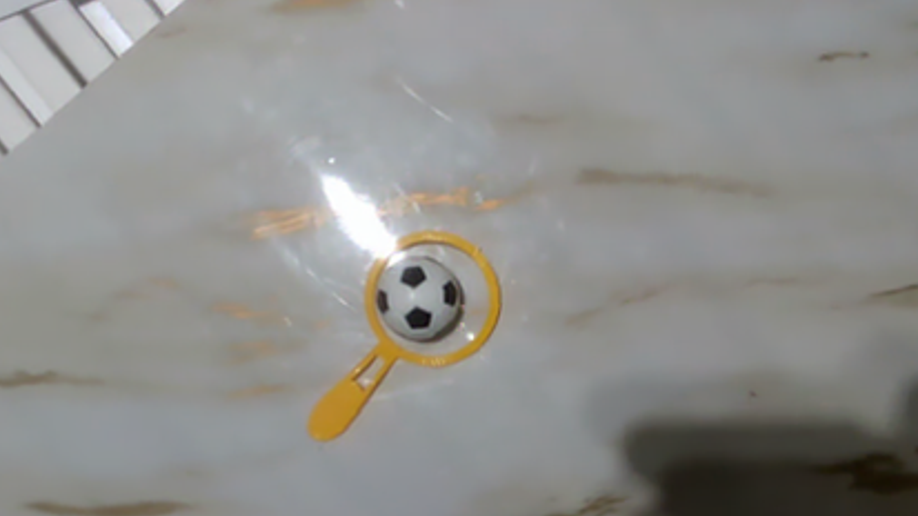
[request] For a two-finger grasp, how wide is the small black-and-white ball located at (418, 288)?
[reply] roughly 1.4 inches
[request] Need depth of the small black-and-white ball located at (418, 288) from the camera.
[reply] roughly 16.3 inches
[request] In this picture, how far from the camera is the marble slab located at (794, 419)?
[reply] roughly 17.7 inches
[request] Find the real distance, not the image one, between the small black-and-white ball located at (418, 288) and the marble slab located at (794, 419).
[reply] roughly 7.0 inches
